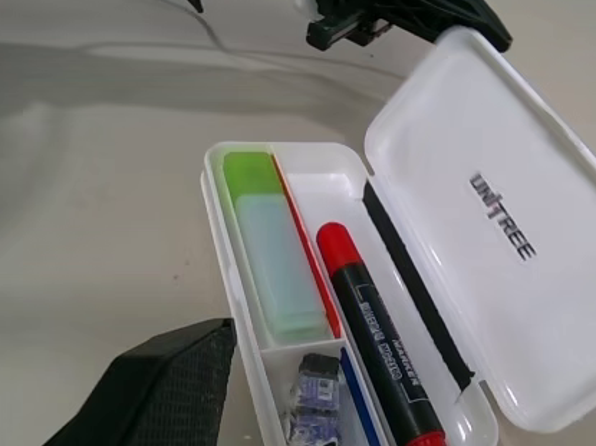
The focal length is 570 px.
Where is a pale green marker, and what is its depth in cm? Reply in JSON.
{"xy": [286, 288], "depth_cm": 25.0}
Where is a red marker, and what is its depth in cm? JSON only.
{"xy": [417, 430], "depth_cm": 21.8}
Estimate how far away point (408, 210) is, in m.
0.308
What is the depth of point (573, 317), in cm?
22.6
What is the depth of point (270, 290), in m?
0.248
